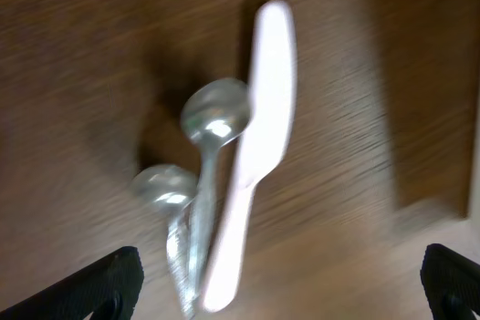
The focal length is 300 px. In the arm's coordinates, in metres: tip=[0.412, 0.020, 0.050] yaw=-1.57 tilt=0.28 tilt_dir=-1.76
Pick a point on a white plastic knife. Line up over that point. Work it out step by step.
White plastic knife: pixel (263, 141)
Spot straight below the gripper: (248, 167)
Gap right in the image ≈ 0.007 m
Gap up in the image ≈ 0.013 m
Image right, in the arm's axes = (cos(yaw), sin(yaw)) = (cos(-1.57), sin(-1.57)) = (0.001, -1.000)
Image up, in the arm's axes = (-sin(yaw), cos(yaw)) = (1.000, 0.001)
Move = gap right × image right + gap up × image up = 0.007 × (0.001, -1.000) + 0.013 × (1.000, 0.001) = (0.013, -0.007) m
Goal = tip + move = (0.412, 0.020) + (0.013, -0.007) = (0.425, 0.013) m
Distance to move = √(0.013² + (-0.007)²) = 0.015 m
Already lined up (within 0.02 m)? 0.015 < 0.02, so yes
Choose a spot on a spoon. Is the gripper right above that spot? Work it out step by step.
Spoon: pixel (216, 109)
Spot straight below the gripper: (248, 167)
Gap right in the image ≈ -0.013 m
Gap up in the image ≈ 0.036 m
Image right, in the arm's axes = (cos(yaw), sin(yaw)) = (cos(-1.57), sin(-1.57)) = (0.001, -1.000)
Image up, in the arm's axes = (-sin(yaw), cos(yaw)) = (1.000, 0.001)
Move = gap right × image right + gap up × image up = -0.013 × (0.001, -1.000) + 0.036 × (1.000, 0.001) = (0.036, 0.013) m
Goal = tip + move = (0.412, 0.020) + (0.036, 0.013) = (0.448, 0.033) m
Distance to move = √(0.036² + 0.013²) = 0.038 m
Lined up (within 0.02 m)? 0.038 ≥ 0.02, so no
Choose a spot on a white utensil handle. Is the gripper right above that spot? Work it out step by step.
White utensil handle: pixel (224, 262)
Spot straight below the gripper: (248, 167)
Gap right in the image ≈ -0.017 m
Gap up in the image ≈ -0.063 m
Image right, in the arm's axes = (cos(yaw), sin(yaw)) = (cos(-1.57), sin(-1.57)) = (0.001, -1.000)
Image up, in the arm's axes = (-sin(yaw), cos(yaw)) = (1.000, 0.001)
Move = gap right × image right + gap up × image up = -0.017 × (0.001, -1.000) + (-0.063) × (1.000, 0.001) = (-0.063, 0.017) m
Goal = tip + move = (0.412, 0.020) + (-0.063, 0.017) = (0.349, 0.037) m
Distance to move = √((-0.063)² + 0.017²) = 0.065 m
Lined up (within 0.02 m)? 0.065 ≥ 0.02, so no
